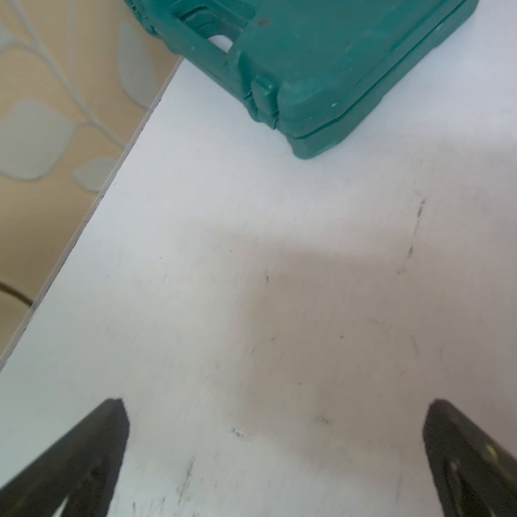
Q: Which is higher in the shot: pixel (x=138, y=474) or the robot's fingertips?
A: the robot's fingertips
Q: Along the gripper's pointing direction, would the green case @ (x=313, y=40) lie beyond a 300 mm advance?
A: no
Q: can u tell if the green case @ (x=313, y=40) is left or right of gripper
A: right
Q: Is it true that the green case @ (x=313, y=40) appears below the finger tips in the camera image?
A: no
